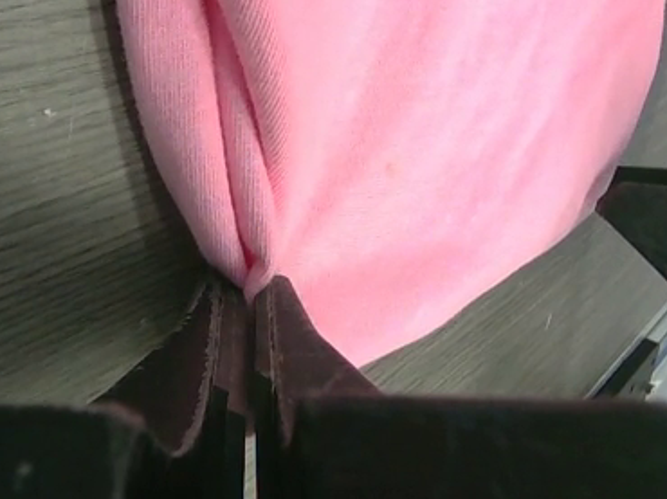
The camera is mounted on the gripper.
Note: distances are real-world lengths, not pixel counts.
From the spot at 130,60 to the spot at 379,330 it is 9.9 centimetres.
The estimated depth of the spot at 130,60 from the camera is 11.2 centimetres.
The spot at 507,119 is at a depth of 20.6 centimetres.
